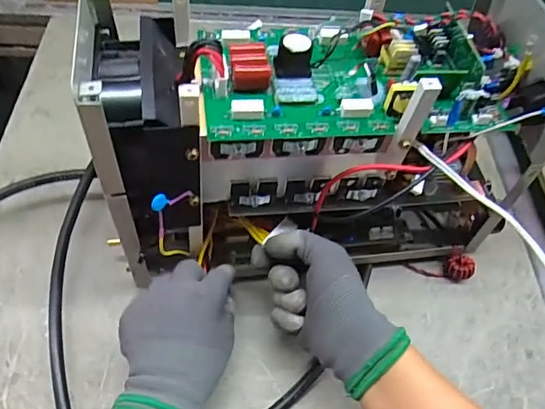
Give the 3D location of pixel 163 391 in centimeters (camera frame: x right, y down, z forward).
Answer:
(-8.3, 14.1, 35.7)

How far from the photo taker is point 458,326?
47.4cm

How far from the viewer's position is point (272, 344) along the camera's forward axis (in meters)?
0.45

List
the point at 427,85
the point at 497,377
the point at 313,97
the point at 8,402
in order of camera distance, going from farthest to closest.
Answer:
the point at 497,377, the point at 8,402, the point at 313,97, the point at 427,85

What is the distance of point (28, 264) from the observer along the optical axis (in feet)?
1.58

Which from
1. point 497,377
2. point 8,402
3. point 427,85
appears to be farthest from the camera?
point 497,377

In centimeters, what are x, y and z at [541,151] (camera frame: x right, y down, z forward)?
(21.0, -4.0, 38.6)

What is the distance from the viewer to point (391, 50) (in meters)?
0.38

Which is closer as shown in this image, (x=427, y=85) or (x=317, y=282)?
(x=427, y=85)

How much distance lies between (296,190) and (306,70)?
9.7cm

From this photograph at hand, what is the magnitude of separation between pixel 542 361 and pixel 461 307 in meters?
0.08

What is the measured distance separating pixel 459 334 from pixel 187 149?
320 millimetres

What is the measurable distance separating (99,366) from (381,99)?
329 mm

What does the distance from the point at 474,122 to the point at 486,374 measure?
0.24 metres

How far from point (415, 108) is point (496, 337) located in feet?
0.86

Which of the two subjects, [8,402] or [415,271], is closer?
[8,402]

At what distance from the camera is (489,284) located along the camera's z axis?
507 mm

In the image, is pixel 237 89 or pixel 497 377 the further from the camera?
pixel 497 377

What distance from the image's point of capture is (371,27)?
0.39m

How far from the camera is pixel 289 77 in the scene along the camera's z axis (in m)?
0.37

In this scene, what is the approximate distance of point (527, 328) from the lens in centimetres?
47.8

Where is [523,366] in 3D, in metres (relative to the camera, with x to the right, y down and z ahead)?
(0.235, 0.152, 0.455)

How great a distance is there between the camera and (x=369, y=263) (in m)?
0.50
